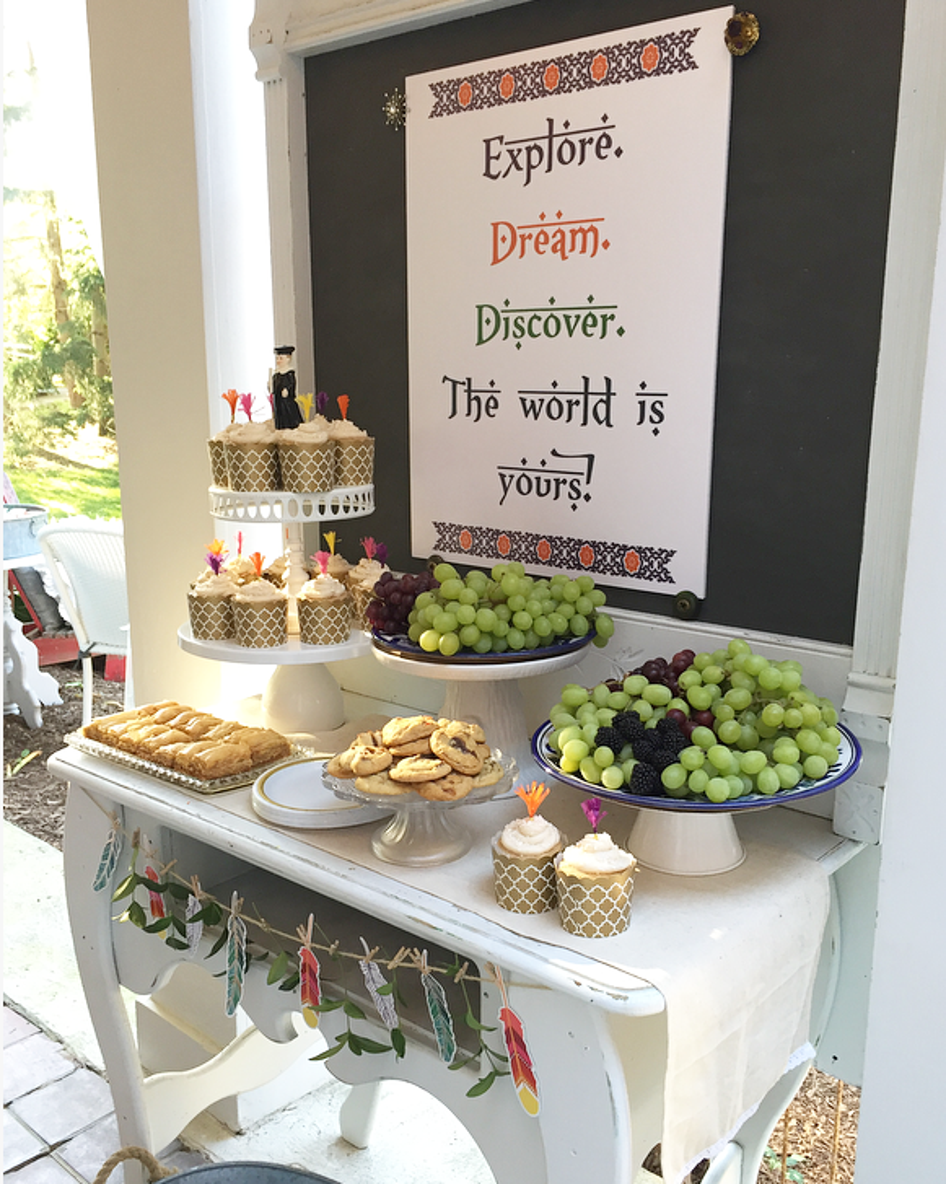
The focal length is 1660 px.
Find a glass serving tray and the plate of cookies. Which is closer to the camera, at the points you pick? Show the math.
Glass serving tray: pixel (173, 774), depth: about 183.2 cm
Plate of cookies: pixel (420, 764), depth: about 158.0 cm
Comparison: 158.0 < 183.2
Answer: plate of cookies
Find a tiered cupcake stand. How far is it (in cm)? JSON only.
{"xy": [292, 662], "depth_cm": 189.5}
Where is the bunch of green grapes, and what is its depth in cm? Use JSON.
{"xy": [699, 730], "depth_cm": 153.5}
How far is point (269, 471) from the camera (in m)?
1.92
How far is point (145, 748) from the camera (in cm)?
188.1
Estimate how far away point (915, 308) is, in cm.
156.3
